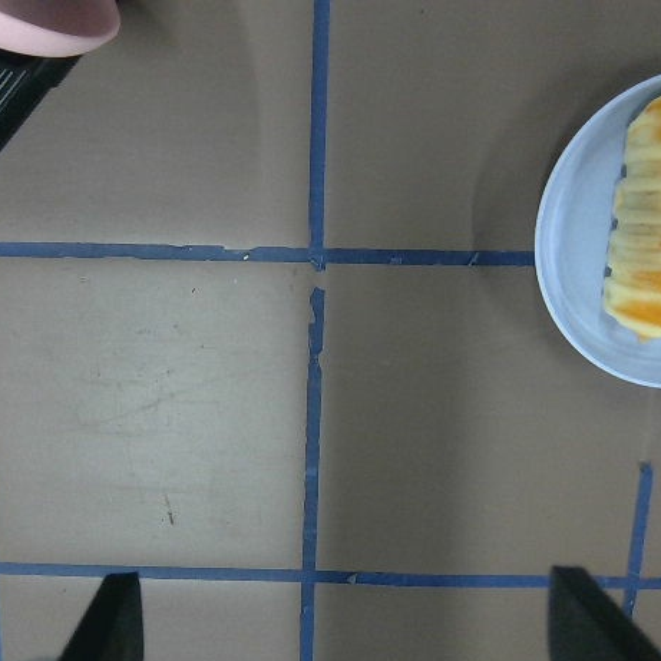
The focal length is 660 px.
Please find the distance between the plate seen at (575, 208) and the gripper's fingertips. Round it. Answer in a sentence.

I estimate 14in.

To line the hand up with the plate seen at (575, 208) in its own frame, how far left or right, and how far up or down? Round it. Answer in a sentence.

Move the gripper 7in right and 5in up.

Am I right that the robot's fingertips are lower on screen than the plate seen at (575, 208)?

Yes.

